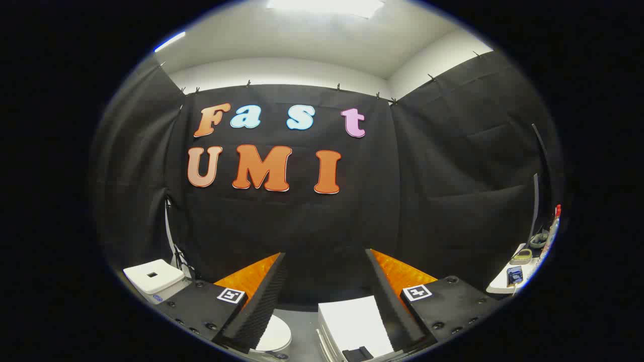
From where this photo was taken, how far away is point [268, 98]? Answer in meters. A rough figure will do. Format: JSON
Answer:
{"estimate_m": 1.07}
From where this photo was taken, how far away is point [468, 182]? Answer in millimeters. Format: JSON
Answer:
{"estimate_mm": 728}
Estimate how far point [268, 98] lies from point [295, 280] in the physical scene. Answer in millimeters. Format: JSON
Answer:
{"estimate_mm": 1633}
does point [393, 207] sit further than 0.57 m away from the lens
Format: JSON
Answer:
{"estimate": true}
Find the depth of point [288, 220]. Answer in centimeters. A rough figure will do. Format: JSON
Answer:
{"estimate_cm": 106}
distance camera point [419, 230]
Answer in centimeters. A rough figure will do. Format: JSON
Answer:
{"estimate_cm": 100}
